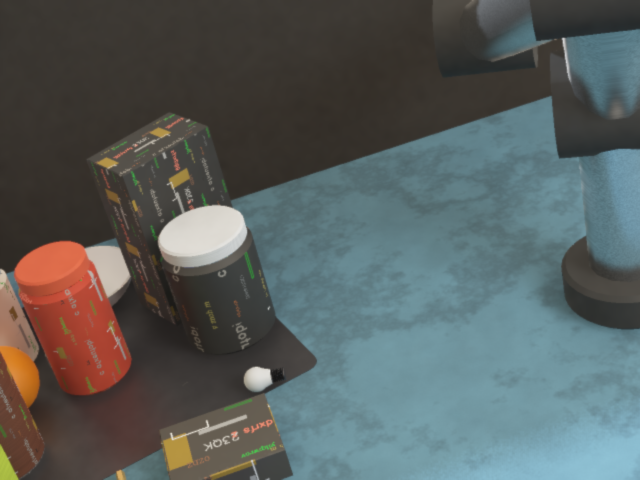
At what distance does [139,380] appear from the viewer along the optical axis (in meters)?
0.998

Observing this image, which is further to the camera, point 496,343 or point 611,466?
point 496,343

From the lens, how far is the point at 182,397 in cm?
96.5

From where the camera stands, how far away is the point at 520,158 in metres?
1.176

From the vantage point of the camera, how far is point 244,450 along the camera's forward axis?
0.850 metres

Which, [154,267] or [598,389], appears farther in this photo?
[154,267]

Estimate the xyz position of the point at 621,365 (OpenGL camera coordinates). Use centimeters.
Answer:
(24.1, -10.0, -88.2)

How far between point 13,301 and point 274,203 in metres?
0.315

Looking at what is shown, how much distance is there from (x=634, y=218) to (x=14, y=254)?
850mm

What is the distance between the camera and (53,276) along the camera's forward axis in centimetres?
92.7

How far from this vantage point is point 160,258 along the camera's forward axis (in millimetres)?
982

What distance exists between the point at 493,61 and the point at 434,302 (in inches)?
9.77

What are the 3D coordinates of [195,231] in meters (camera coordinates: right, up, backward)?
(-0.109, 0.007, -0.969)

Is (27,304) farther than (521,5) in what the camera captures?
Yes

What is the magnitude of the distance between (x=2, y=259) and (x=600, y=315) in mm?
823

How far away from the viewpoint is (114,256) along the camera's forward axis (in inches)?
44.92

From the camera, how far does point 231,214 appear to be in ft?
3.214

